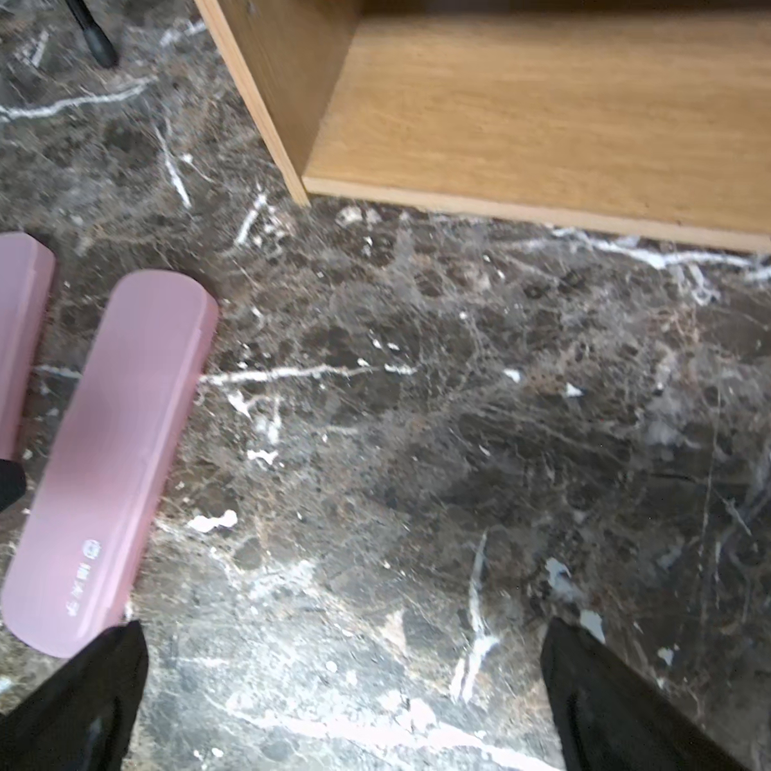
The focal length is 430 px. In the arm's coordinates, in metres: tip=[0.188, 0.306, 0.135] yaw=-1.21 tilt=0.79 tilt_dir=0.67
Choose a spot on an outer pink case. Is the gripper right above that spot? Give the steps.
Outer pink case: at (72, 571)
Where the gripper would land: (416, 578)
Offset right in the image ~ -0.191 m
Offset up in the image ~ -0.001 m
Image right, in the arm's axes = (cos(yaw), sin(yaw)) = (cos(-1.21), sin(-1.21)) = (0.353, -0.936)
Image up, in the arm's axes = (-sin(yaw), cos(yaw)) = (0.936, 0.353)
Move = offset right * image right + offset up * image up = -0.191 * (0.353, -0.936) + (-0.001) * (0.936, 0.353) = (-0.068, 0.178) m
Target = tip + move = (0.188, 0.306) + (-0.068, 0.178) = (0.120, 0.484) m
Length of the move = sqrt((-0.068)**2 + 0.178**2) = 0.191 m
Lined up (within 0.02 m)? 0.191 >= 0.02, so no
